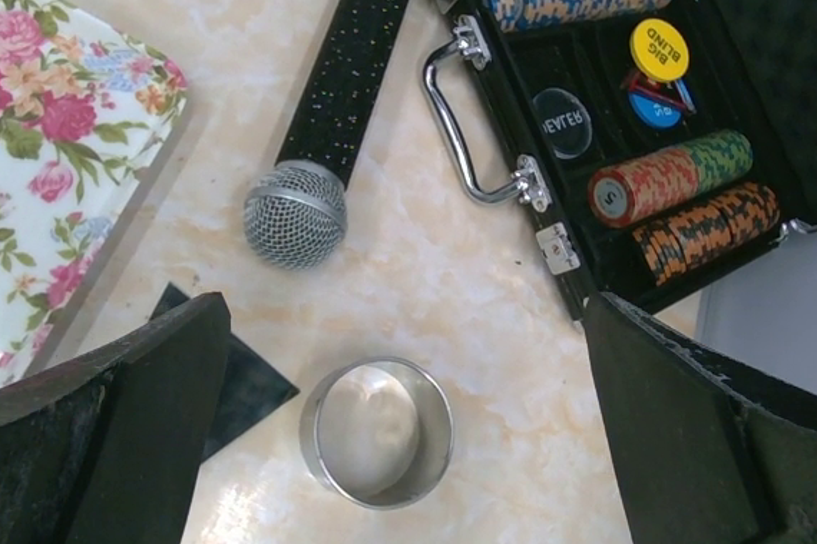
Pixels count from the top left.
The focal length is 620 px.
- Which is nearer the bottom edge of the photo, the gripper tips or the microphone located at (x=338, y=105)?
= The gripper tips
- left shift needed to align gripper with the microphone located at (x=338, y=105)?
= Yep
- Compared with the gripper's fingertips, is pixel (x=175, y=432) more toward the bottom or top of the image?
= Bottom
